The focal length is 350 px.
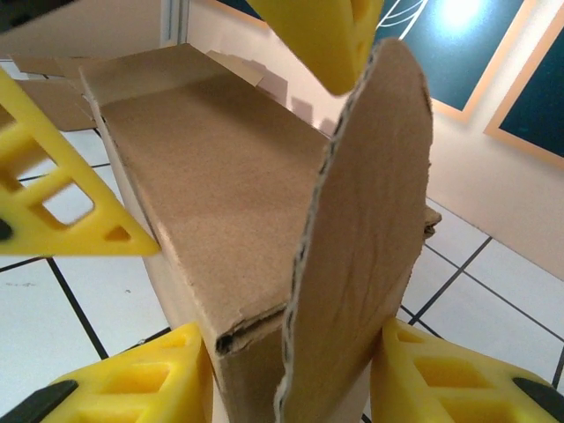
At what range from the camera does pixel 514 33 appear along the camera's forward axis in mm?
342

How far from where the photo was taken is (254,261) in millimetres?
62

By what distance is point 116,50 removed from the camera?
2.187 ft

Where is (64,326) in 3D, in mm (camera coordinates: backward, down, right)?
(-208, 67, -131)

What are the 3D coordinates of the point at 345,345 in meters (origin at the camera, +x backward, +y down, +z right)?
(-0.063, 0.023, 0.012)

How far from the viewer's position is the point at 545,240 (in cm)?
37.1

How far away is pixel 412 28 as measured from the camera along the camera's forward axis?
0.41 meters

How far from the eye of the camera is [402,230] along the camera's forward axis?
0.200ft

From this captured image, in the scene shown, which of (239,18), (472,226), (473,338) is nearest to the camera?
(473,338)

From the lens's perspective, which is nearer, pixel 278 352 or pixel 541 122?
pixel 278 352

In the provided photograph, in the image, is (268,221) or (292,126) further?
(292,126)

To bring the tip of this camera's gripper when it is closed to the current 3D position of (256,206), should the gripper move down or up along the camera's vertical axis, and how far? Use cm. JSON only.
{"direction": "up", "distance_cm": 3.6}

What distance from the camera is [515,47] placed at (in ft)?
1.13

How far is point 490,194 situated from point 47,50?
2.345 ft

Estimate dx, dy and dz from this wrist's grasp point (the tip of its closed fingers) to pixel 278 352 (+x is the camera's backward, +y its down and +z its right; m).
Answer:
(0.032, -0.010, -0.003)

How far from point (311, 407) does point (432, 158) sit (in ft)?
1.39

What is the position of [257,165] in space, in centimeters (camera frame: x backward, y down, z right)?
(-8.4, -1.2, -0.6)

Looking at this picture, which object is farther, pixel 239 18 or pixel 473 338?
pixel 239 18

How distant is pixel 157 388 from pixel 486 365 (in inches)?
2.55

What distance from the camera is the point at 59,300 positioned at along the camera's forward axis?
220 millimetres

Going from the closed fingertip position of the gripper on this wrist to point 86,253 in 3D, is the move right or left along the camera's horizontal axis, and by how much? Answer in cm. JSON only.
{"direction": "left", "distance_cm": 5.0}

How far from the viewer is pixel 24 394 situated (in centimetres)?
17.6

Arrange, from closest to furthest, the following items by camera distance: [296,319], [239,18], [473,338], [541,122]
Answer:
[296,319] < [473,338] < [541,122] < [239,18]

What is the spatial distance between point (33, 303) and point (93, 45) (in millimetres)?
589

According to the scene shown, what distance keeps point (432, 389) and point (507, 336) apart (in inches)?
11.33

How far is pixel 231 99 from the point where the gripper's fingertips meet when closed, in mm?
77

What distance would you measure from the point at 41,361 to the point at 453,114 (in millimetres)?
441
